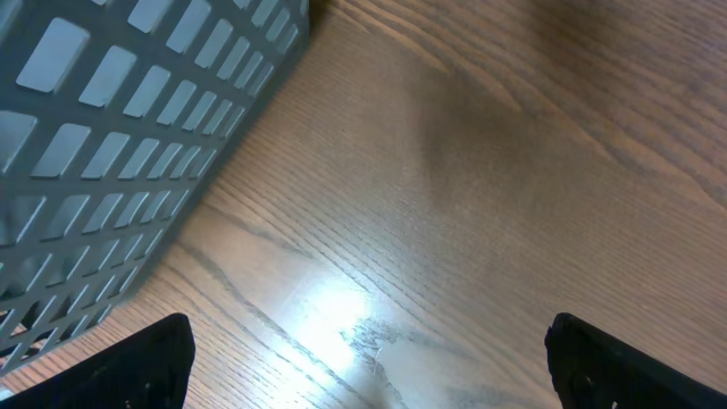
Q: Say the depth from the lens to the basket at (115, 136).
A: 17.2 centimeters
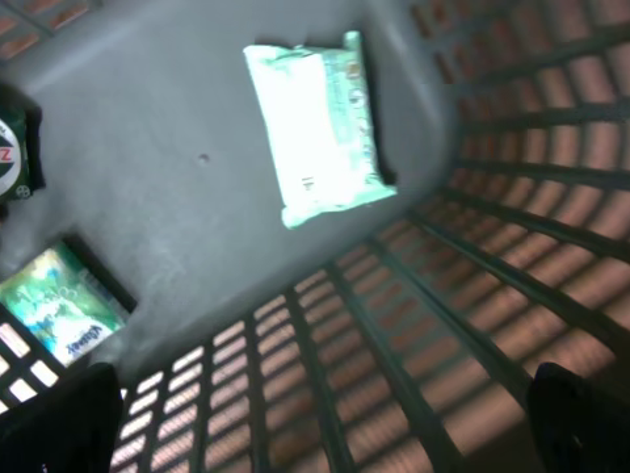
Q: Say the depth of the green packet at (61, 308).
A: 29.4 centimeters
